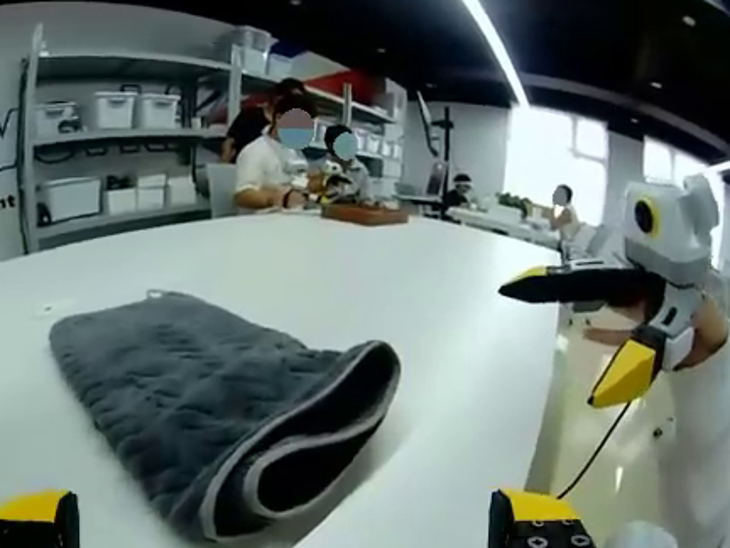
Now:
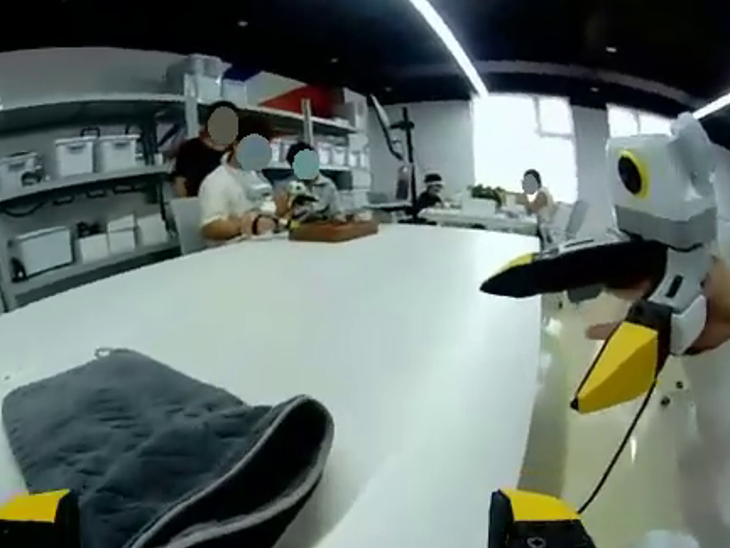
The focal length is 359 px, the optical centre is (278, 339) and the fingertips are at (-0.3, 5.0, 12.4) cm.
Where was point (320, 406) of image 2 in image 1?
[390, 351]
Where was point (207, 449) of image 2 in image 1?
[281, 381]
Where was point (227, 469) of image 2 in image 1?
[313, 394]
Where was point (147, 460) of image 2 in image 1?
[228, 384]
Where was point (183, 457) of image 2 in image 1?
[262, 385]
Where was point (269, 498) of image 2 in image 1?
[347, 422]
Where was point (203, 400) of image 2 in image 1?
[270, 340]
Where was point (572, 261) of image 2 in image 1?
[581, 278]
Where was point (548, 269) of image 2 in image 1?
[560, 282]
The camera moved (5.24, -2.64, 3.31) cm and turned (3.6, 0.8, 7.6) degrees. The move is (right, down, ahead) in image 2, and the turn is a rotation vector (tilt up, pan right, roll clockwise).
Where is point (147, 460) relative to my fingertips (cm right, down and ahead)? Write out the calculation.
Match in image 1: (228, 384)
Lens distortion: too large to triangulate
Depth by eye ≈ 21.3 cm
Right of the camera ≈ -8.5 cm
Down from the camera ≈ 7.9 cm
From the fingertips = (right, down, depth) - fingertips = (-8.5, 7.9, 21.3) - (-0.3, 5.0, 12.4) = (-8.2, 2.9, 8.9) cm
If I closed now, would that point be between the fingertips? no
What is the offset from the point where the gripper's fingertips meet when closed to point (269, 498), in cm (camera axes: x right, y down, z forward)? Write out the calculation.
Match in image 1: (347, 422)
Lens distortion: small
Without the rotation = (347, 422) rotated by (-3.6, -0.8, -7.6) degrees = (355, 436)
Disparity in x = 355 - 269 = 86 px
Pixels from centre = 355 - 278 = 77 px
Depth = (focal length × move right - pixels from centre × move ahead) / disparity = (359 × 5.24 - 77 × 3.31) / 86 = (1881.16 - 254.87) / 86 = 1626.29 / 86 = 18.9 cm
Right of the camera ≈ -0.5 cm
Down from the camera ≈ 8.9 cm
From the fingertips = (right, down, depth) - fingertips = (-0.5, 8.9, 18.9) - (-0.3, 5.0, 12.4) = (-0.2, 3.9, 6.5) cm
If I closed now, would that point be between the fingertips? no
